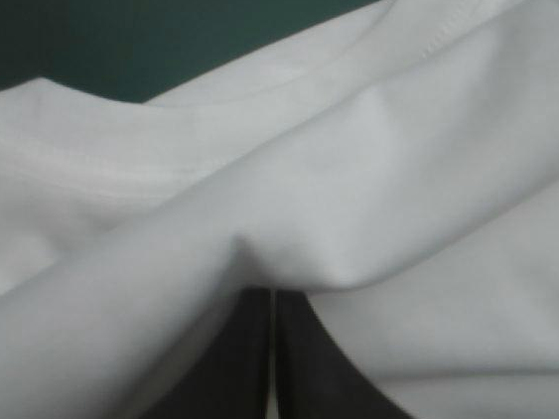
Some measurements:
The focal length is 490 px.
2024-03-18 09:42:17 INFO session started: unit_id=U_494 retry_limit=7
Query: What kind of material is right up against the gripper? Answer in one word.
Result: Fabric
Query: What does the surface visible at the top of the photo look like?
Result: It is a plain, dark green surface.
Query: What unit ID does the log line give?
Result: The unit ID in the log line is U_494.
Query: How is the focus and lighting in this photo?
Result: Blurry and rather dim
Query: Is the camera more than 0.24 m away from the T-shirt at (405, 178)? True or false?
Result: False
